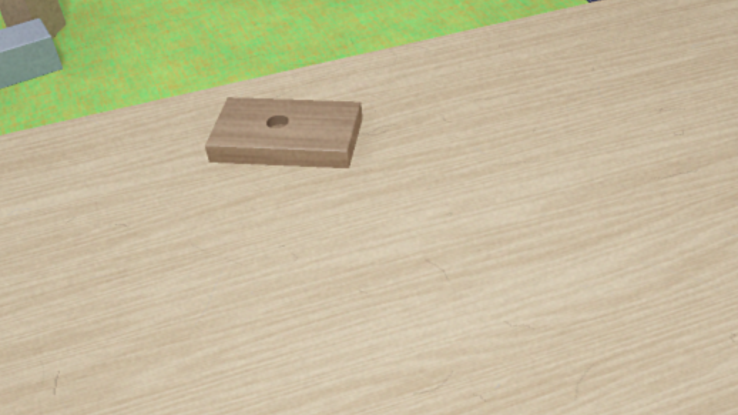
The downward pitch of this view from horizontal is 42°.
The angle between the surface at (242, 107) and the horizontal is 0°.
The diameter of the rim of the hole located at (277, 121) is 12 mm.
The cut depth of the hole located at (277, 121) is 6 mm.
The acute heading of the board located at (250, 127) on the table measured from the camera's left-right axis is 9°.
